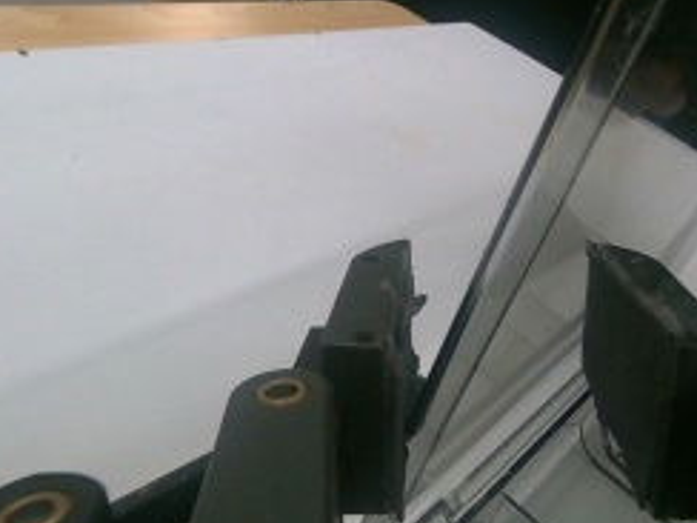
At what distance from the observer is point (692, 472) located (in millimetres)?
69

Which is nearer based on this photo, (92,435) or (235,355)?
(92,435)

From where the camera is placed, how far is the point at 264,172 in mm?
310

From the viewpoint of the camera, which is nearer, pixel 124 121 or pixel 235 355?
pixel 235 355

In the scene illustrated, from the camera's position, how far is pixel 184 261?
0.814 ft

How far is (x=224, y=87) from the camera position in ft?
1.212

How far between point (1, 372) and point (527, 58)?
0.504m

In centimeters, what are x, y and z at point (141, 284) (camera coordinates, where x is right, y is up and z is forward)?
(-7.2, -0.8, 23.3)

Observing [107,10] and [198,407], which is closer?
[198,407]

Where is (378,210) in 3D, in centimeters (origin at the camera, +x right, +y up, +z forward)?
(1.6, 2.5, 30.6)

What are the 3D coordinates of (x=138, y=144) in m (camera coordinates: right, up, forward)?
(-0.095, 0.054, 0.305)

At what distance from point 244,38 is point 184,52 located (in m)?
0.082

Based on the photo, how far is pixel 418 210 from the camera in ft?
1.032

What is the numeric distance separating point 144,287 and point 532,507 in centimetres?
15.4

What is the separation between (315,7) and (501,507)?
0.481m

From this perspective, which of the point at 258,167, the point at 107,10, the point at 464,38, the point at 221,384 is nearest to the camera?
the point at 221,384

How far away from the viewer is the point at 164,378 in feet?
0.667

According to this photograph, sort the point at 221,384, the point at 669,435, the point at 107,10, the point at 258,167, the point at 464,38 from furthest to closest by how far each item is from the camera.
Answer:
the point at 464,38
the point at 107,10
the point at 258,167
the point at 221,384
the point at 669,435

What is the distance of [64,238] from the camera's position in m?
0.245

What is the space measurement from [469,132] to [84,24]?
0.258m

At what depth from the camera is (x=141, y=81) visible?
35.2 cm

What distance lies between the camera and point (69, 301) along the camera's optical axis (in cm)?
22.0

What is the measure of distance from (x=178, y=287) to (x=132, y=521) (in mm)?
177
